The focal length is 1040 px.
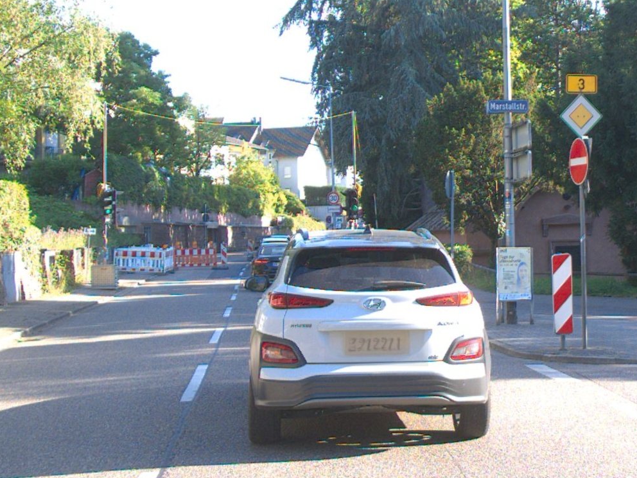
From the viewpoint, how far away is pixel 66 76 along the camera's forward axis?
26.5 meters

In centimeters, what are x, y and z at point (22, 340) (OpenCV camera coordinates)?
(-521, 171, 1918)

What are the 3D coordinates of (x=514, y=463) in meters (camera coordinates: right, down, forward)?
(1.33, 1.46, 6.97)

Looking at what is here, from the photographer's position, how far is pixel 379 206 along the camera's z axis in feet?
181

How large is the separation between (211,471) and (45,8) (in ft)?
71.5

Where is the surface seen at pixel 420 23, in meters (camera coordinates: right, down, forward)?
(4.99, -10.03, 50.39)

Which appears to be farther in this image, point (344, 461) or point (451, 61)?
point (451, 61)

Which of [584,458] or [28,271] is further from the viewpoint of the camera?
[28,271]

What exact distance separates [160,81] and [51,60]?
47.0 meters

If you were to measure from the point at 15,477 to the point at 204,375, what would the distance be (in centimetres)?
495

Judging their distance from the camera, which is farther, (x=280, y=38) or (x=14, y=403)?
(x=280, y=38)

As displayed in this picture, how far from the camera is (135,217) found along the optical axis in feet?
220

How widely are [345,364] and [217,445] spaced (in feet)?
4.74

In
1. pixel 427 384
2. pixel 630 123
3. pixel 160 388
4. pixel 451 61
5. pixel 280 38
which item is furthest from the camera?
pixel 280 38

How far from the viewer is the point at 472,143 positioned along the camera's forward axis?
33651 millimetres

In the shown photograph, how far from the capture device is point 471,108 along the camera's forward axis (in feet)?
114

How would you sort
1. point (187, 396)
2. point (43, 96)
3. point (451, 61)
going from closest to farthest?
point (187, 396)
point (43, 96)
point (451, 61)

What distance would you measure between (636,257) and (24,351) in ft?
59.3

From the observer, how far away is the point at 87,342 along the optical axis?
17634mm

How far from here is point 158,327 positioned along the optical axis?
20.1m

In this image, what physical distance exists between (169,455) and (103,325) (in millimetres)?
14431

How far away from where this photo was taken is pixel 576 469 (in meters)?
6.67

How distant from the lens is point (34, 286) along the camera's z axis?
30.3m
